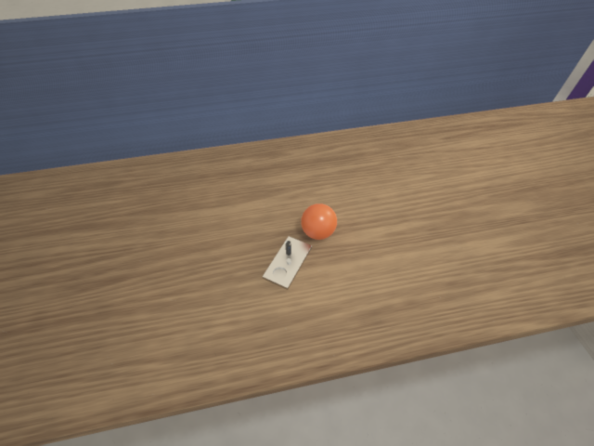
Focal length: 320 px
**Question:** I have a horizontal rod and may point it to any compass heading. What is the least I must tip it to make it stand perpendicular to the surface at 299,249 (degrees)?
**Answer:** 90°

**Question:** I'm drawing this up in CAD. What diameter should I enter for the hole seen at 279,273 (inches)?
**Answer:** 1 inch

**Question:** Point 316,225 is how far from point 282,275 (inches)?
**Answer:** 4 inches

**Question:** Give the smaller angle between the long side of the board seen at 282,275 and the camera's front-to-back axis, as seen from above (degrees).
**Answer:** 28°

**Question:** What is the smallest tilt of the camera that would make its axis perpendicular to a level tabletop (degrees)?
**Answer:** 39°

